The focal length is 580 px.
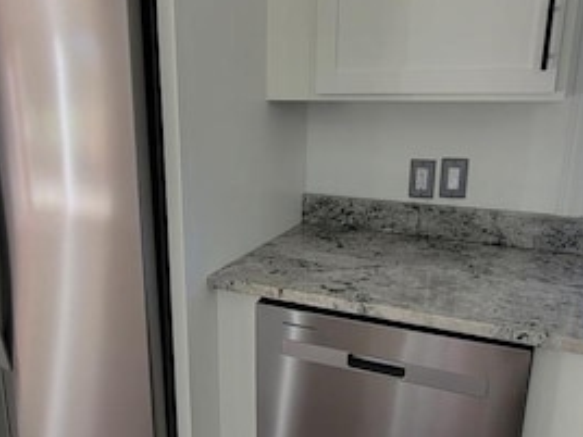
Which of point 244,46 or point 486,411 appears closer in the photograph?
point 486,411

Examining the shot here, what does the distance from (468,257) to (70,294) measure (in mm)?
1062

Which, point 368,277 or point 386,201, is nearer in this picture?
point 368,277

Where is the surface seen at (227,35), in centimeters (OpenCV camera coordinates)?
(-16, -44, 141)

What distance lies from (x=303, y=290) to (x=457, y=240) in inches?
26.7

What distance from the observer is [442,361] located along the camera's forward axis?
48.8 inches

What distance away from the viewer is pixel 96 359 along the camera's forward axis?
140cm

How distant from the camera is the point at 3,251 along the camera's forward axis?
1.42m

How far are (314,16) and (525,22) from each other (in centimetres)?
52

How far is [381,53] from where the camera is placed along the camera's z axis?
5.03 feet

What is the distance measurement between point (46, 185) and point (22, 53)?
0.30 metres

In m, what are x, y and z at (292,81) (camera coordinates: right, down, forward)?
(0.00, -0.38, 1.63)

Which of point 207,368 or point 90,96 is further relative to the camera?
point 207,368

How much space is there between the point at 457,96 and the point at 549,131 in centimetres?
36

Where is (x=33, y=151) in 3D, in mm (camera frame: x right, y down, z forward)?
(-604, -156, 1319)

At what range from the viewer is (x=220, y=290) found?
57.5 inches

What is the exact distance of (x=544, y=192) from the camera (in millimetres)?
1726

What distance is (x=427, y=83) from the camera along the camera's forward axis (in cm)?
150

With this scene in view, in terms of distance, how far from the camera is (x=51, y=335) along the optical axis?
1.43m

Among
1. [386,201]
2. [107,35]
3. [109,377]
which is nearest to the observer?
[107,35]

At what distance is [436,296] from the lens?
1.32 meters

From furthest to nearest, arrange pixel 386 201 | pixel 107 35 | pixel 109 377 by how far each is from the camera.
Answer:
pixel 386 201, pixel 109 377, pixel 107 35

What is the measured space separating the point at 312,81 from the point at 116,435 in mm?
1068
